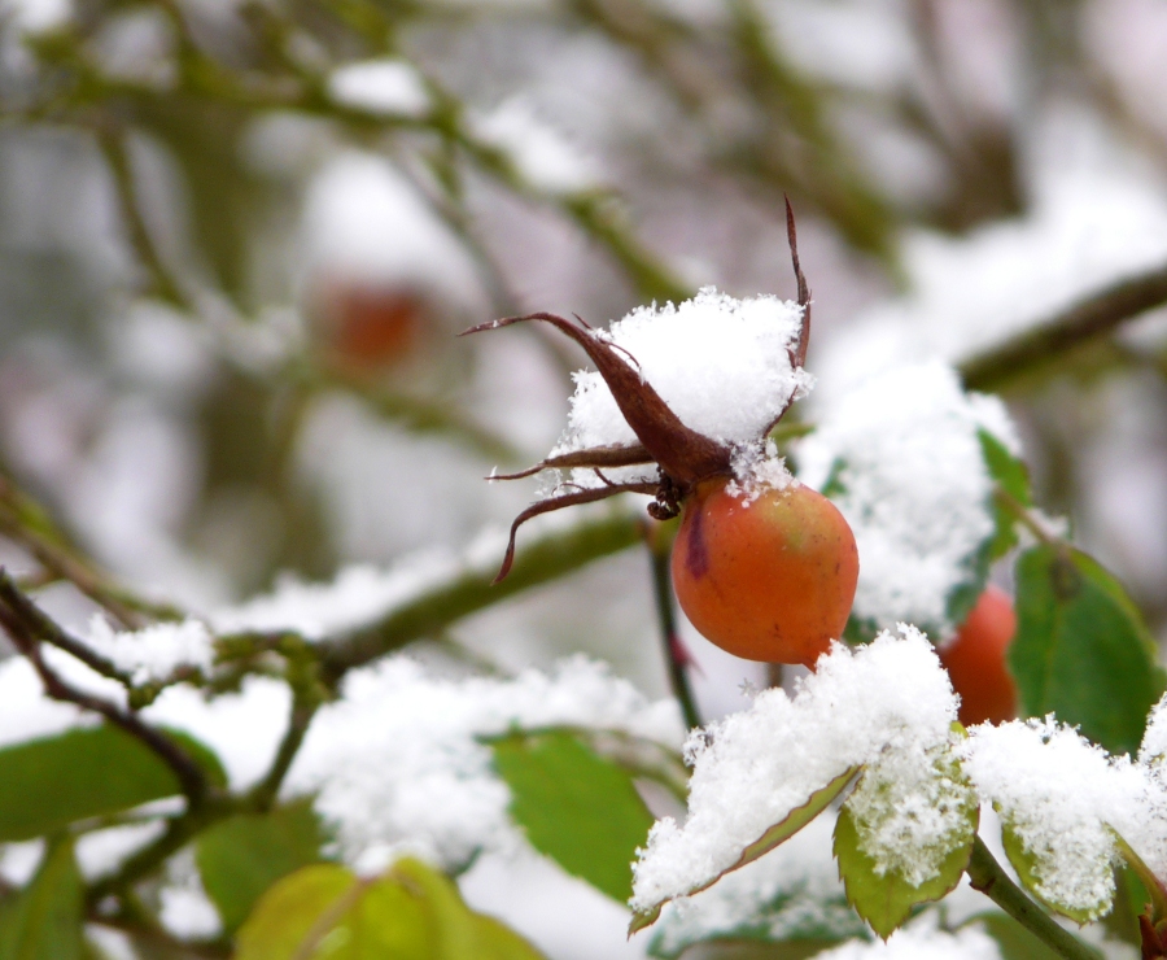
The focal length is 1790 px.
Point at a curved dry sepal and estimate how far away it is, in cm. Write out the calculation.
Pixel: (641, 406)
Opposite edges: (537, 313), (726, 474)
Span in pixels = √((726 − 537)² + (474 − 313)²) = 248 px
Real span ≈ 2.2 cm
Depth = focal length × real span ÷ span in pixels = 1790 × 2.2 ÷ 248 = 15.9 cm
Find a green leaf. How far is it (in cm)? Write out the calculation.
Pixel: (763, 842)
Opposite edges: (630, 933), (856, 769)
Span in pixels = √((856 − 630)² + (933 − 769)²) = 279 px
Real span ≈ 2.2 cm
Depth = focal length × real span ÷ span in pixels = 1790 × 2.2 ÷ 279 = 14.1 cm
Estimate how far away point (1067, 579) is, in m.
0.20
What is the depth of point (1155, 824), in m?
0.15
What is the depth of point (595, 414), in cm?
16.3
